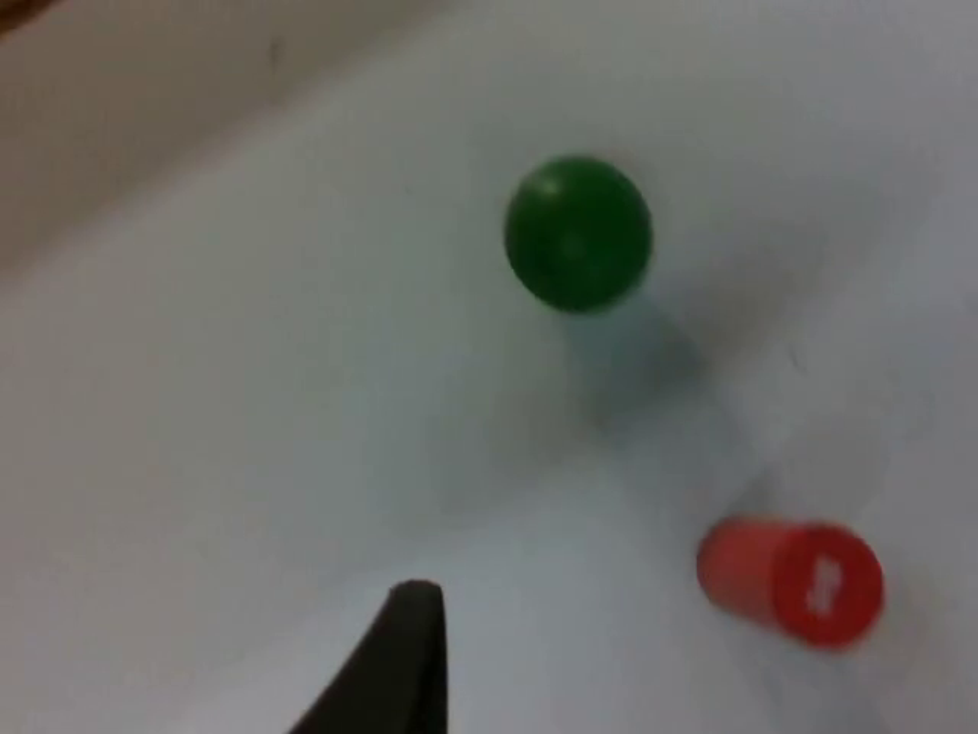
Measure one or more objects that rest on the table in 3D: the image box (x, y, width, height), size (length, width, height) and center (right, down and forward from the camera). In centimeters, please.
red cylinder: [697, 517, 188, 131], [3.2, 2.8, 6.3], [7.8, 5.8, 25.6] cm

